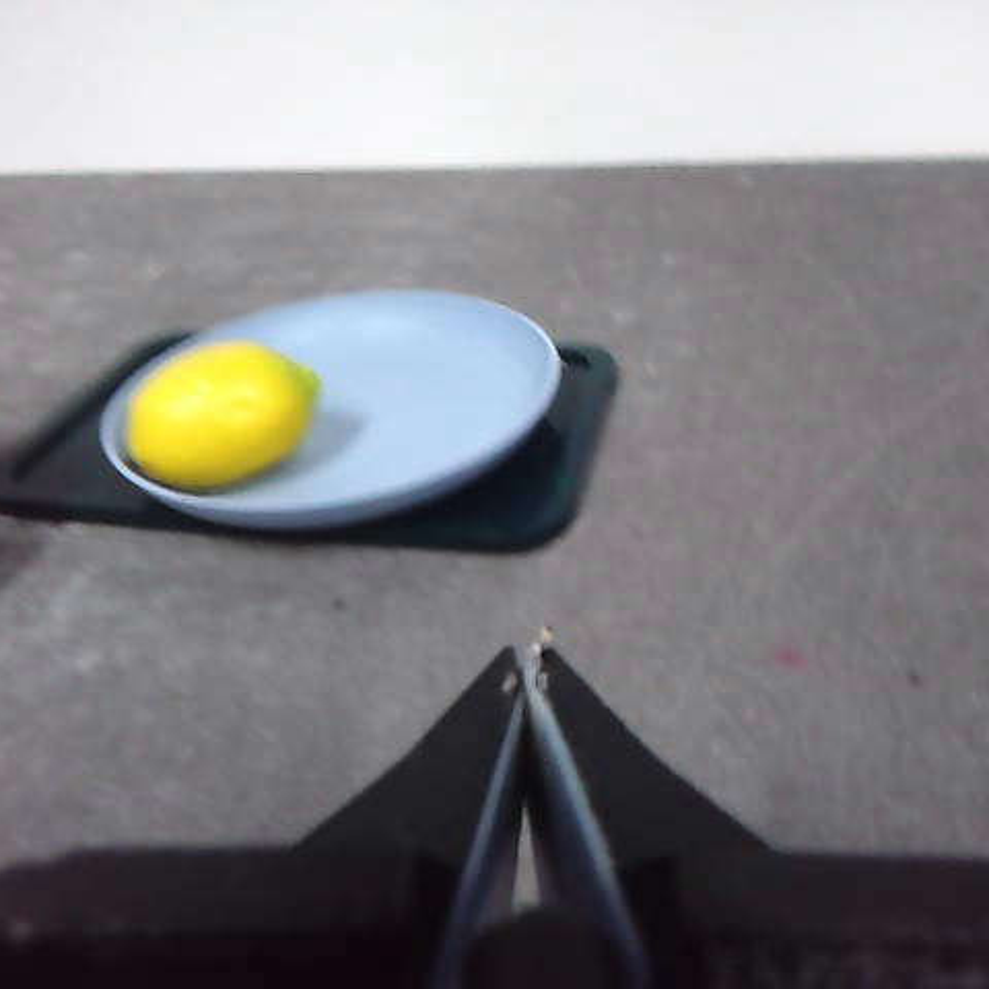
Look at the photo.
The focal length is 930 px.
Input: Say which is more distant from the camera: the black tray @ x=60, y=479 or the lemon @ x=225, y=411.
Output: The black tray
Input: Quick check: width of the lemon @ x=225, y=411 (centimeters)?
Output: 7.9 centimeters
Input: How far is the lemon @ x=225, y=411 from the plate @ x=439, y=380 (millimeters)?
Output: 116 millimeters
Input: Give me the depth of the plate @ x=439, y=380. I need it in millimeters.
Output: 451 millimeters
